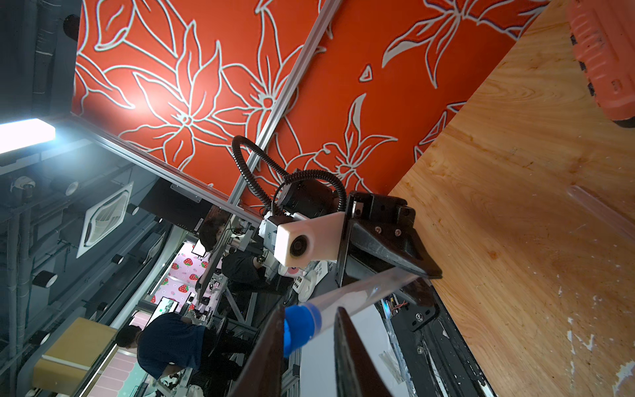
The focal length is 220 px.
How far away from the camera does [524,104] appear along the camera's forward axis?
0.447 m

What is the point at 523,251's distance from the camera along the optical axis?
0.336m

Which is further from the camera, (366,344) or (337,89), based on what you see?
(337,89)

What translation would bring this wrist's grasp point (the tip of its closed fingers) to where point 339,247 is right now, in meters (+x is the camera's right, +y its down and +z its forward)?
(0.029, 0.001, 0.133)

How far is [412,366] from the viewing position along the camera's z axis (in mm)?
399

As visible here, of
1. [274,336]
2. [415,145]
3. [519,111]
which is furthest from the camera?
[415,145]

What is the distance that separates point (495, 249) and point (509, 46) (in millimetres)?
538

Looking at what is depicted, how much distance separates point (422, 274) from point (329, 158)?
1.879 ft

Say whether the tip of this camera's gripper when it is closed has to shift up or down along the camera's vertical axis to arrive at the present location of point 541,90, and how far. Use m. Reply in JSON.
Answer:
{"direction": "up", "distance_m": 0.235}

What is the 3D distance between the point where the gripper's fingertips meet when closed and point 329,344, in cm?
63.8

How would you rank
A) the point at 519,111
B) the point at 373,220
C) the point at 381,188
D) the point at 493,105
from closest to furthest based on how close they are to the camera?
1. the point at 373,220
2. the point at 519,111
3. the point at 493,105
4. the point at 381,188

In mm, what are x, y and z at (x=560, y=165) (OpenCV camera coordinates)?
(389, -40, 346)

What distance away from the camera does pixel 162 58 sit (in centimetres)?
58.2

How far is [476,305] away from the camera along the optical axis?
1.173 feet

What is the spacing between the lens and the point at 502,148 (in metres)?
0.443

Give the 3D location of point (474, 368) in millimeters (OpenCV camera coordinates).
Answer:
(240, 238, 324)

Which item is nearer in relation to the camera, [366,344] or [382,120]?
[366,344]

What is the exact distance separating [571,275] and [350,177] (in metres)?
0.524

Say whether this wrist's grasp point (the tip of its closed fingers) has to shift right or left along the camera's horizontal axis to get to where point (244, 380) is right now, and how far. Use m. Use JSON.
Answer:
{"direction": "left", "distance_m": 0.019}

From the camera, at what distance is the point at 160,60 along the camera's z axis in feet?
1.919

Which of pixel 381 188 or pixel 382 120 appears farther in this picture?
pixel 381 188

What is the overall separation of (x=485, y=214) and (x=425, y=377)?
28.8 centimetres

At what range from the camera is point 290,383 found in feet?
2.302

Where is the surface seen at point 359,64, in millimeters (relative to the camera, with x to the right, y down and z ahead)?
(131, -324, 598)

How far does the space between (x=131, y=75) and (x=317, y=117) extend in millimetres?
515

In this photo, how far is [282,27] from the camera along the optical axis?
55.1 centimetres

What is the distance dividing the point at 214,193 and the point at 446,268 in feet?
2.249
